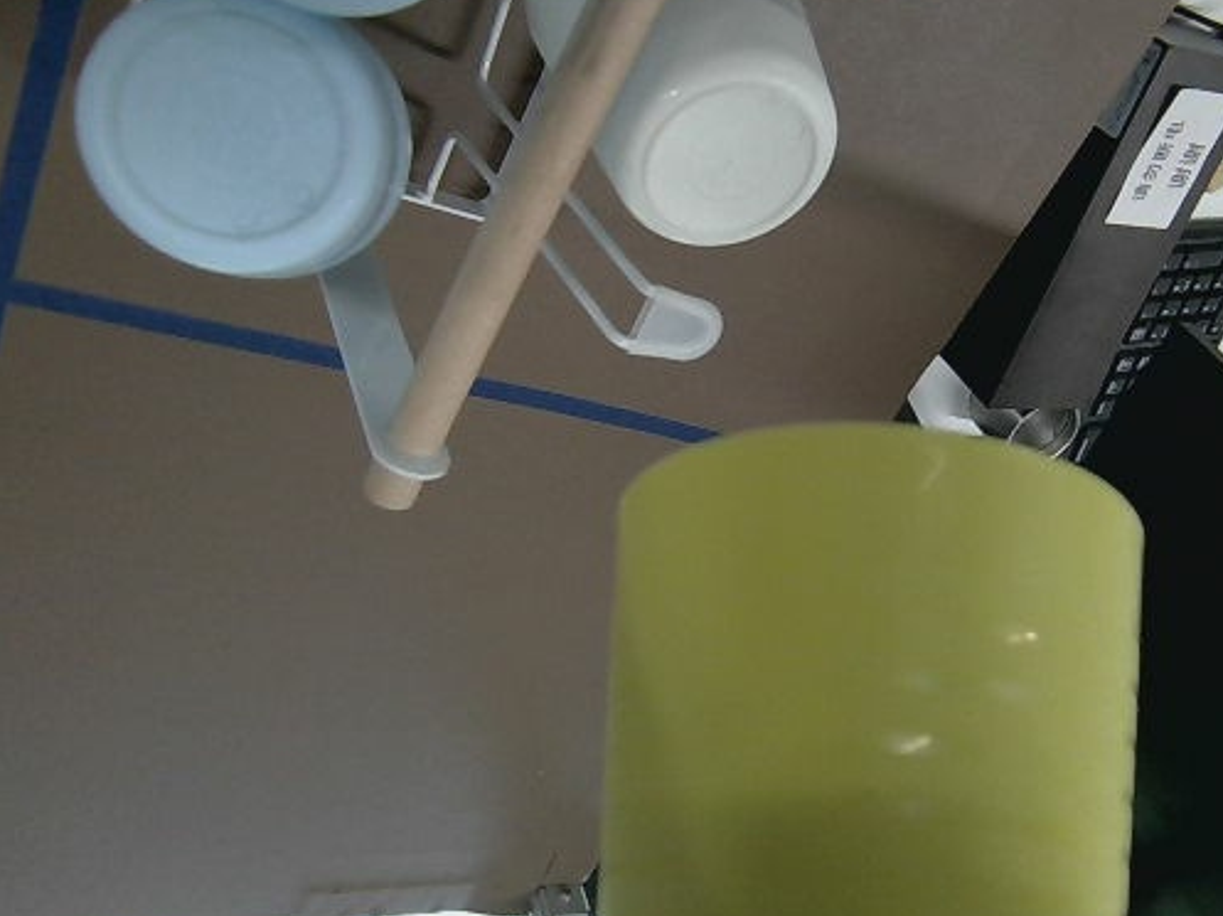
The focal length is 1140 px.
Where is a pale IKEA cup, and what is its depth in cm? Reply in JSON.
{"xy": [872, 730], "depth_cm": 11.0}
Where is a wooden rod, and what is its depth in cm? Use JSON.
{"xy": [626, 3], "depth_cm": 22.3}
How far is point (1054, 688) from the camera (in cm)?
11.6
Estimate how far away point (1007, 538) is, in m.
0.116
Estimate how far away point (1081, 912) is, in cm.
11.5
